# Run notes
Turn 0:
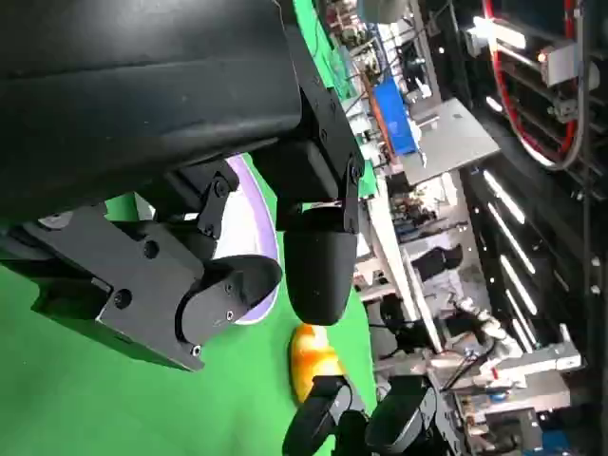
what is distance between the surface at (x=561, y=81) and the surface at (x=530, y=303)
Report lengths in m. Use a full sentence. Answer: The distance separating the surface at (x=561, y=81) and the surface at (x=530, y=303) is roughly 3.02 m.
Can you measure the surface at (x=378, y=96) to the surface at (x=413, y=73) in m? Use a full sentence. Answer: The Euclidean distance from the surface at (x=378, y=96) to the surface at (x=413, y=73) measures 5.55 m.
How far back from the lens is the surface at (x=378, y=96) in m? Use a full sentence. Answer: Seen from the camera, the surface at (x=378, y=96) lies at a depth of 1.19 m.
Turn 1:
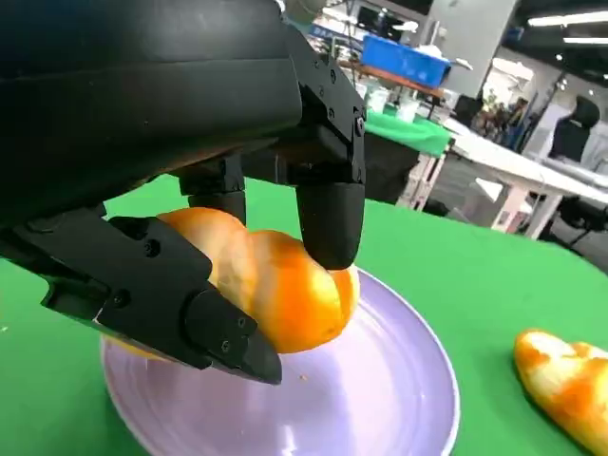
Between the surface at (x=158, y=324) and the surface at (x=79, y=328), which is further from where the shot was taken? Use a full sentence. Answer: Ranking the surface at (x=79, y=328) and the surface at (x=158, y=324) by depth, the farther comes out as the surface at (x=79, y=328).
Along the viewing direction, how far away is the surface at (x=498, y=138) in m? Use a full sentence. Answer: The surface at (x=498, y=138) has a depth from the camera of 5.00 m.
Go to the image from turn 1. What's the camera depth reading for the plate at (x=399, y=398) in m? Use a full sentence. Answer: From where the picture was taken, the plate at (x=399, y=398) is about 0.22 m away.
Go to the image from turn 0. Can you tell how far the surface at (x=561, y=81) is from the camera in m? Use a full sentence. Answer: The estimated depth of the surface at (x=561, y=81) from the camera is 4.30 m.
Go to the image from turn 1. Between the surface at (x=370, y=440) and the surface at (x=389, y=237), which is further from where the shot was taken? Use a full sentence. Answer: Given the surface at (x=389, y=237) and the surface at (x=370, y=440), the farther one from the lens is the surface at (x=389, y=237).
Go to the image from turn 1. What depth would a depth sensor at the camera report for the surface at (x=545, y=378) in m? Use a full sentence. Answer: Looking through the camera, the surface at (x=545, y=378) is about 0.24 m away.
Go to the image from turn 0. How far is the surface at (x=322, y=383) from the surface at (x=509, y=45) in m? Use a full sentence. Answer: A string stretched from the surface at (x=322, y=383) to the surface at (x=509, y=45) would measure 6.15 m.
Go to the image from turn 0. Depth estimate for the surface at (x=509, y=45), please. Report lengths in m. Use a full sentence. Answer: The camera is separated from the surface at (x=509, y=45) by 5.08 m.
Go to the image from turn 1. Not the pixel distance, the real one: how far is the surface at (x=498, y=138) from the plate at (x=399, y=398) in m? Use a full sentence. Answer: Measured point to point, the surface at (x=498, y=138) and the plate at (x=399, y=398) are 5.56 m apart.
